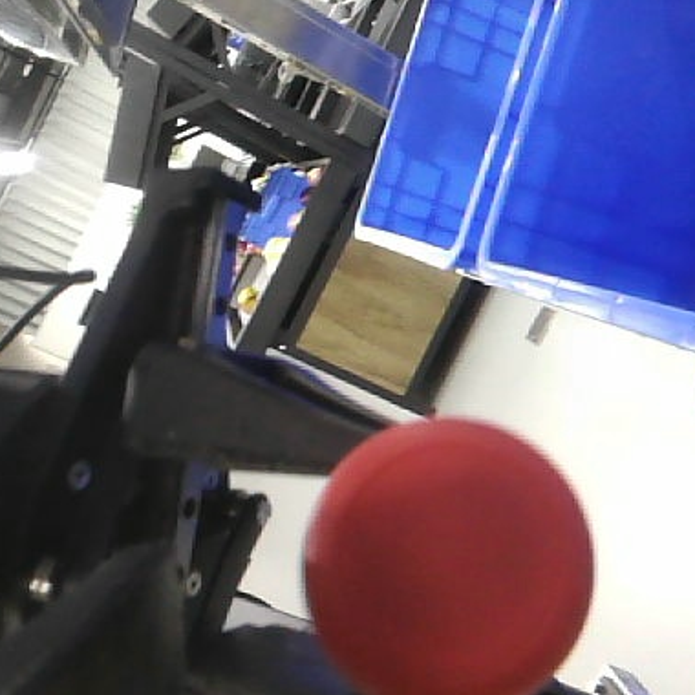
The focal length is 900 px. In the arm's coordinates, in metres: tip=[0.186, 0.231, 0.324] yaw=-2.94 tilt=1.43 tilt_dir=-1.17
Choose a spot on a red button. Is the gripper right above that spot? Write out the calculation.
Red button: pixel (449, 555)
Going straight down, the gripper lands at: (473, 599)
Gap right in the image ≈ 0.007 m, after correcting for the viewing angle (in raw pixels, the point is left of the landing spot)
Gap up in the image ≈ -0.001 m
Image right, in the arm's axes = (cos(yaw), sin(yaw)) = (cos(-2.94), sin(-2.94)) = (-0.980, -0.200)
Image up, in the arm's axes = (-sin(yaw), cos(yaw)) = (0.200, -0.980)
Move = gap right * image right + gap up * image up = 0.007 * (-0.980, -0.200) + (-0.001) * (0.200, -0.980) = (-0.007, 0.000) m
New position = tip + move = (0.186, 0.231) + (-0.007, 0.000) = (0.179, 0.231) m
Distance to move = sqrt((-0.007)^2 + 0.000^2) = 0.007 m
Lined up (within 0.02 m)? 0.007 < 0.02, so yes
